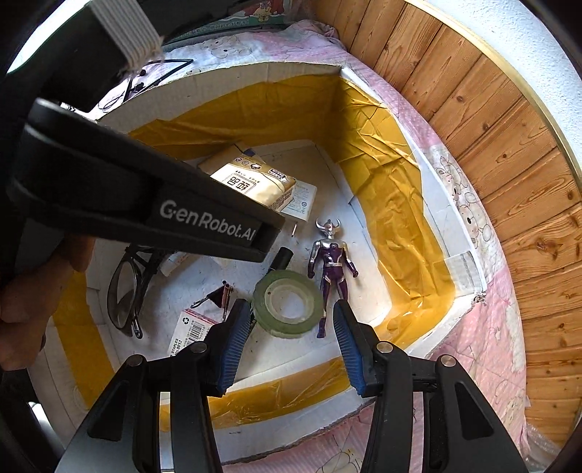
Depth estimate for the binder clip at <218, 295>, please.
It's 16.9 cm away.

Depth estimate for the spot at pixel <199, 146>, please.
It's 19.1 cm away.

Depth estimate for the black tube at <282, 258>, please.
It's 20.4 cm away.

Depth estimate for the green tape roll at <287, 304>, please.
It's 12.0 cm away.

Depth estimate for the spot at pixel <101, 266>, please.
It's 17.9 cm away.

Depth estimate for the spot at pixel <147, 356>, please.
It's 16.6 cm away.

